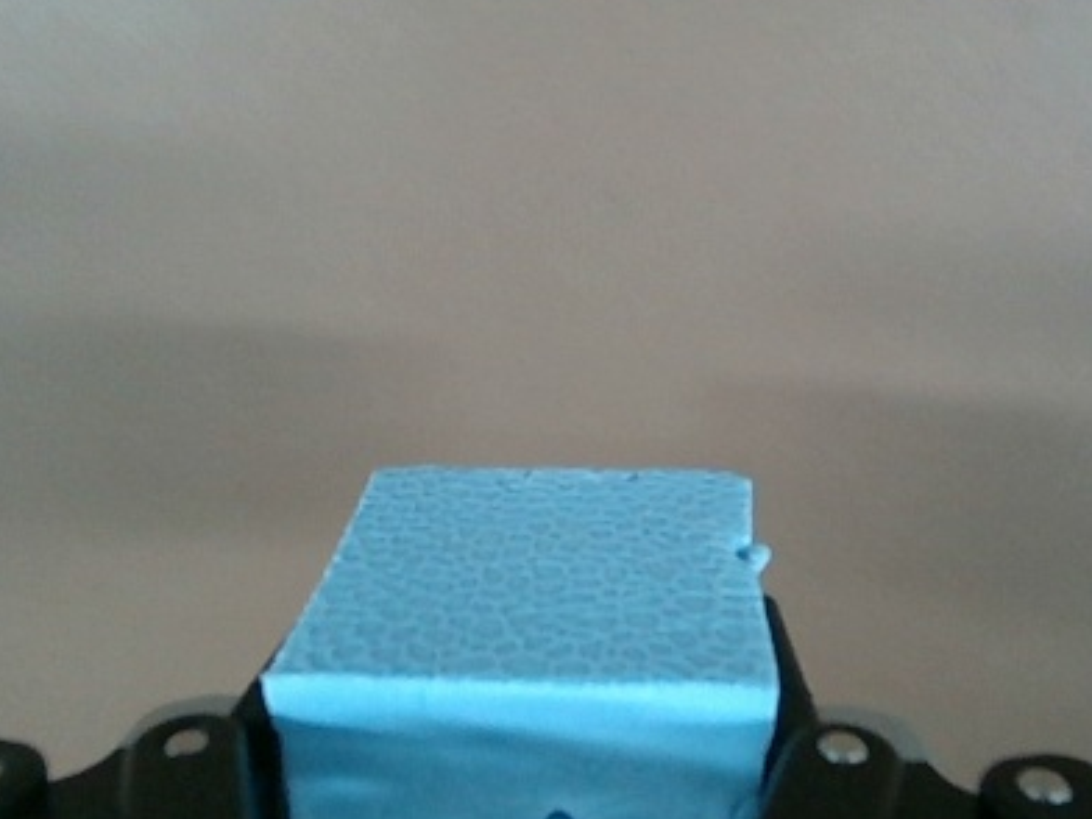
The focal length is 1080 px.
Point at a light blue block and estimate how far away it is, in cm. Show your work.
Pixel: (522, 689)
Endpoints: (268, 703), (775, 703)
Apparent size = 775 - 268 = 507 px
True size: about 5.8 cm
Depth = focal length * true size / apparent size = 1080 * 5.8 / 507 = 12.4 cm
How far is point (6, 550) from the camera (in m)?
0.38
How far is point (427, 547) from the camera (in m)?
0.15
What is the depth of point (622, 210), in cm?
35.7
